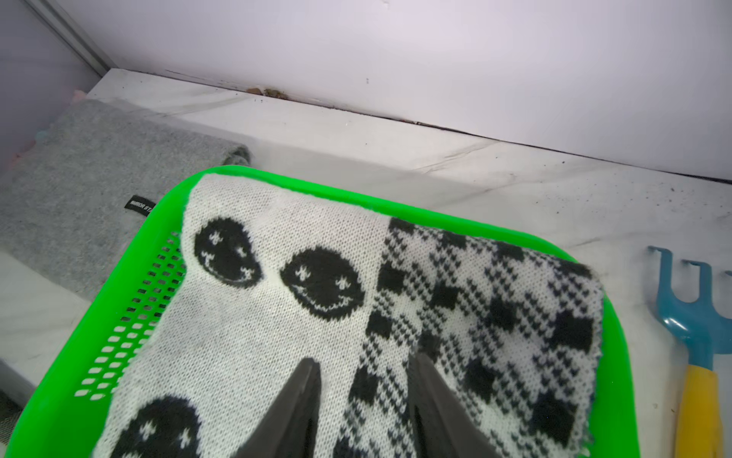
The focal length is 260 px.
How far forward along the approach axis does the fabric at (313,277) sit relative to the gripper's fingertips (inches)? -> about 3.7 in
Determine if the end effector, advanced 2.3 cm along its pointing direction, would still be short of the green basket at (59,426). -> yes
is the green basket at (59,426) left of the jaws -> yes
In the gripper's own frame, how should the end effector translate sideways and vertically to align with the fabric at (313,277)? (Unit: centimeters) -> left 3.7 cm and down 3.0 cm
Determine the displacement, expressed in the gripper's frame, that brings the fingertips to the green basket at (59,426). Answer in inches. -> left 8.5 in, down 4.4 in and forward 1.5 in
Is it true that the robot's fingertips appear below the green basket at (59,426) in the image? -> no
